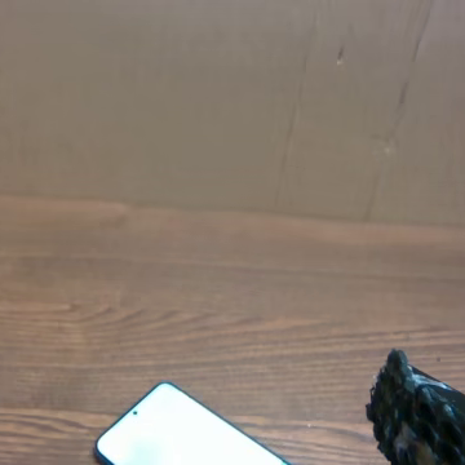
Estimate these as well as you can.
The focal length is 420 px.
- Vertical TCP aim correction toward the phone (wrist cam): Down
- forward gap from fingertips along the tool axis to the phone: 12 cm
